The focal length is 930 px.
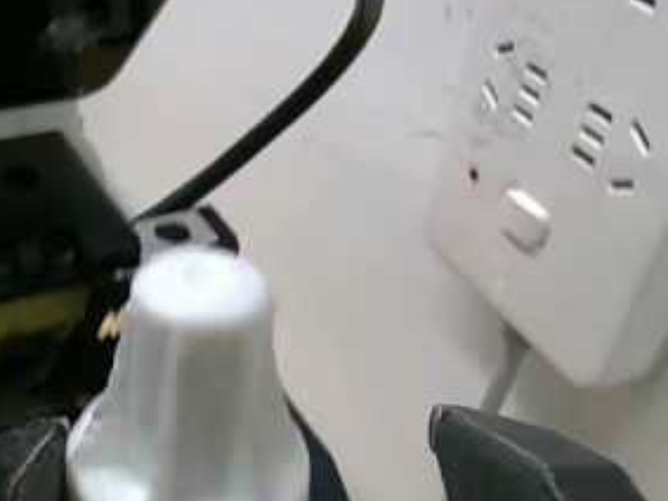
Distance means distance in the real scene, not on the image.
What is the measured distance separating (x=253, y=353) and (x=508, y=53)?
22.6cm

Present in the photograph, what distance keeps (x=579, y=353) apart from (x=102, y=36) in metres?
0.204

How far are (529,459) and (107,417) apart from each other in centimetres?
4.2

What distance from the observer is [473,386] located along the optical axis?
1.261 feet

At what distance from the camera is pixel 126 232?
14.8 centimetres

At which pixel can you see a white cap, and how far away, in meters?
(185, 417), 0.088 meters

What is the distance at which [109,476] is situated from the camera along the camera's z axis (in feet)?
0.302

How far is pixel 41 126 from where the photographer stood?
0.508 feet

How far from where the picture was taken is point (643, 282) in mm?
273

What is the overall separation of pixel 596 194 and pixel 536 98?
0.111 feet

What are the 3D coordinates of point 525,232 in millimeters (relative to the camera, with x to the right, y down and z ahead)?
(59, -4, 304)

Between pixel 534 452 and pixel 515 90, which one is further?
pixel 515 90

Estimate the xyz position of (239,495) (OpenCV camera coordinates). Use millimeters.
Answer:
(-9, 25, 91)

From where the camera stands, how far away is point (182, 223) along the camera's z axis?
0.559 feet

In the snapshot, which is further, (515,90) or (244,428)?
(515,90)

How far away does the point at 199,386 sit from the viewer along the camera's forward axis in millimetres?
86

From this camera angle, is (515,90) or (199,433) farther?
(515,90)

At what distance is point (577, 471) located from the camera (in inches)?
3.16
